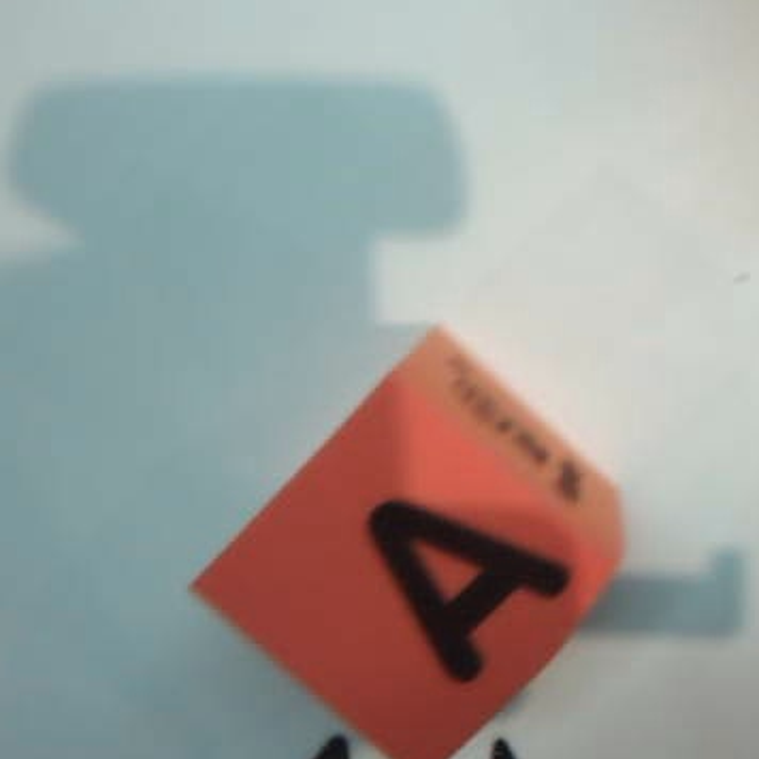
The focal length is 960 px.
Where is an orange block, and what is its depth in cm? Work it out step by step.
Pixel: (435, 553)
Edge pixels: (316, 457), (543, 664)
Apparent size = sqrt((543 - 316)^2 + (664 - 457)^2) = 307 px
Physical size: about 5.0 cm
Distance from the camera = focal length * physical size / apparent size = 960 * 5.0 / 307 = 15.6 cm
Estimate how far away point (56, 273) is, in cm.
20.2
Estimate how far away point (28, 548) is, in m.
0.216
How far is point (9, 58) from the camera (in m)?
0.194
